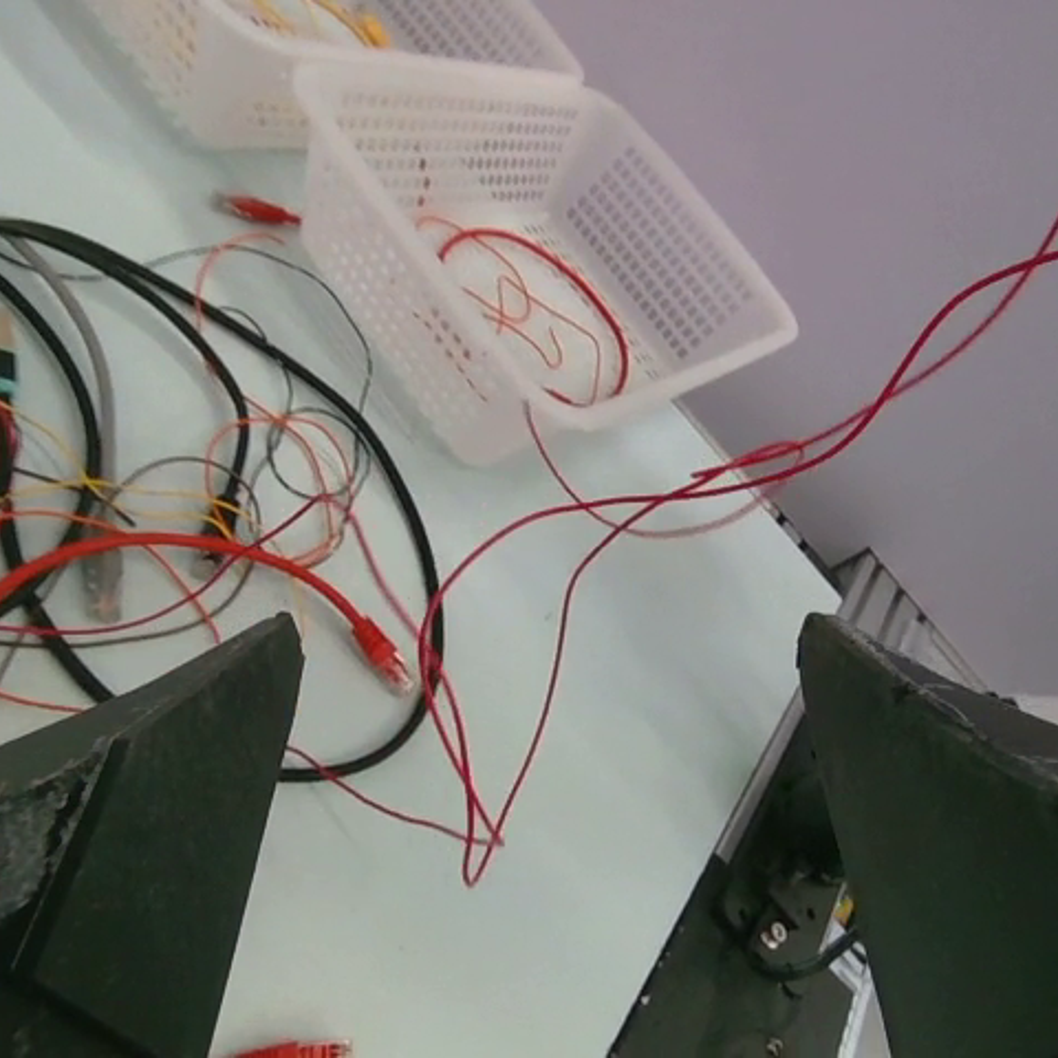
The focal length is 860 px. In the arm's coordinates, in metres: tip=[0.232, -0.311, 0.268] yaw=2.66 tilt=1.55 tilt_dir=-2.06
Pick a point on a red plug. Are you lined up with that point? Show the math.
Red plug: pixel (380, 651)
Where the gripper would land if lowered straight down: (162, 941)
Offset right in the picture ≈ 0.062 m
Offset up in the picture ≈ 0.138 m
Picture right, in the arm's axes = (cos(yaw), sin(yaw)) = (cos(2.66), sin(2.66)) = (-0.886, 0.463)
Picture up, in the arm's axes = (-sin(yaw), cos(yaw)) = (-0.463, -0.886)
Move = offset right × picture right + offset up × picture up = 0.062 × (-0.886, 0.463) + 0.138 × (-0.463, -0.886) = (-0.119, -0.094) m
New position = tip + move = (0.232, -0.311) + (-0.119, -0.094) = (0.113, -0.405) m
Distance to move = √((-0.119)² + (-0.094)²) = 0.152 m
Lined up (within 0.02 m)? 0.152 ≥ 0.02, so no
